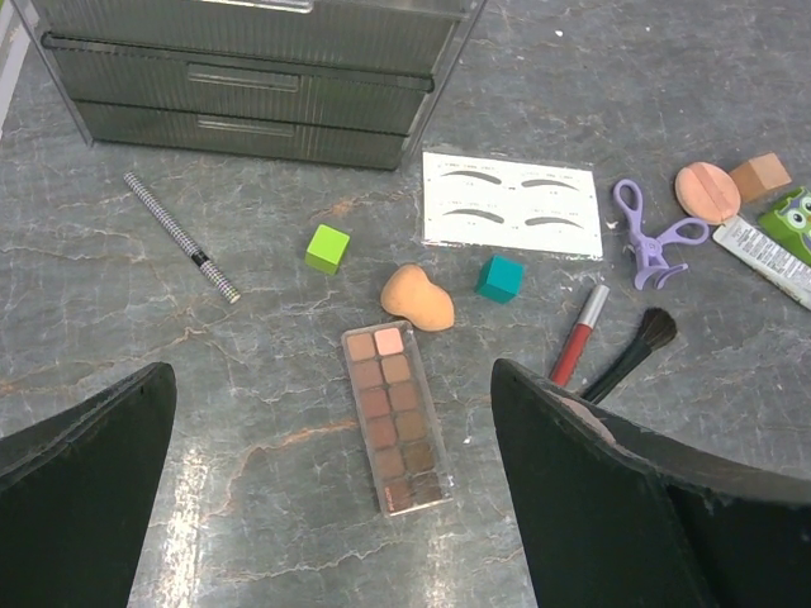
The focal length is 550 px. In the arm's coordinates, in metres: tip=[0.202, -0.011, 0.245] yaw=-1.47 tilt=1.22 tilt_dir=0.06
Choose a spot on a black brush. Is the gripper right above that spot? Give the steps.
Black brush: pixel (655, 332)
Spot straight below the gripper: (293, 448)
Error right in the picture ≈ 0.280 m
Error up in the picture ≈ 0.088 m
Picture right, in the arm's axes = (cos(yaw), sin(yaw)) = (cos(-1.47), sin(-1.47)) = (0.101, -0.995)
Picture up, in the arm's axes = (-sin(yaw), cos(yaw)) = (0.995, 0.101)
Move = error right · picture right + error up · picture up = 0.280 · (0.101, -0.995) + 0.088 · (0.995, 0.101) = (0.116, -0.270) m
New position = tip + move = (0.202, -0.011) + (0.116, -0.270) = (0.318, -0.281) m
Distance to move = √(0.116² + (-0.270)²) = 0.294 m
Lined up (within 0.02 m)? 0.294 ≥ 0.02, so no
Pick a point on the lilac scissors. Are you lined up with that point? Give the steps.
Lilac scissors: pixel (651, 266)
Spot straight below the gripper: (293, 448)
Error right in the picture ≈ 0.273 m
Error up in the picture ≈ 0.135 m
Picture right, in the arm's axes = (cos(yaw), sin(yaw)) = (cos(-1.47), sin(-1.47)) = (0.101, -0.995)
Picture up, in the arm's axes = (-sin(yaw), cos(yaw)) = (0.995, 0.101)
Move = error right · picture right + error up · picture up = 0.273 · (0.101, -0.995) + 0.135 · (0.995, 0.101) = (0.162, -0.258) m
New position = tip + move = (0.202, -0.011) + (0.162, -0.258) = (0.364, -0.269) m
Distance to move = √(0.162² + (-0.258)²) = 0.305 m
Lined up (within 0.02 m)? 0.305 ≥ 0.02, so no
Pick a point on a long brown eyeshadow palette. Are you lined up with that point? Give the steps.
Long brown eyeshadow palette: pixel (398, 418)
Spot straight below the gripper: (293, 448)
Error right in the picture ≈ 0.071 m
Error up in the picture ≈ 0.020 m
Picture right, in the arm's axes = (cos(yaw), sin(yaw)) = (cos(-1.47), sin(-1.47)) = (0.101, -0.995)
Picture up, in the arm's axes = (-sin(yaw), cos(yaw)) = (0.995, 0.101)
Move = error right · picture right + error up · picture up = 0.071 · (0.101, -0.995) + 0.020 · (0.995, 0.101) = (0.027, -0.069) m
New position = tip + move = (0.202, -0.011) + (0.027, -0.069) = (0.229, -0.080) m
Distance to move = √(0.027² + (-0.069)²) = 0.074 m
Lined up (within 0.02 m)? 0.074 ≥ 0.02, so no
